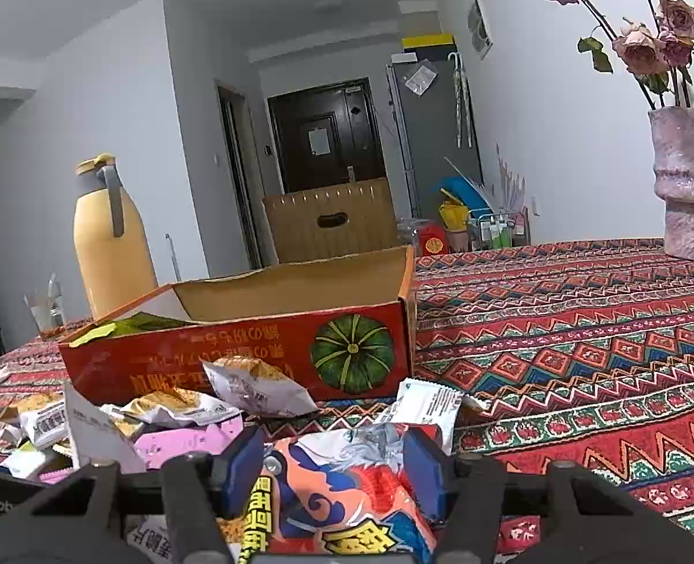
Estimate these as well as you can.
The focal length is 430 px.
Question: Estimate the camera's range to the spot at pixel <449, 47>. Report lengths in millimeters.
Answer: ~2862 millimeters

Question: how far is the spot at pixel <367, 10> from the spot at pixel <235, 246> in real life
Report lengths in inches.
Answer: ~106.1 inches

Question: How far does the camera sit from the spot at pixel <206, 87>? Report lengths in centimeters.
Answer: ~318.1 centimeters

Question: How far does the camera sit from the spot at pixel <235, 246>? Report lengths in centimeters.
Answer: ~349.6 centimeters

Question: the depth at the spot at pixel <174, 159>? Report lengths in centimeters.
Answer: ~275.8 centimeters

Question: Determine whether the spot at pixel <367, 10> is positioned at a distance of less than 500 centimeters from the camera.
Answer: yes

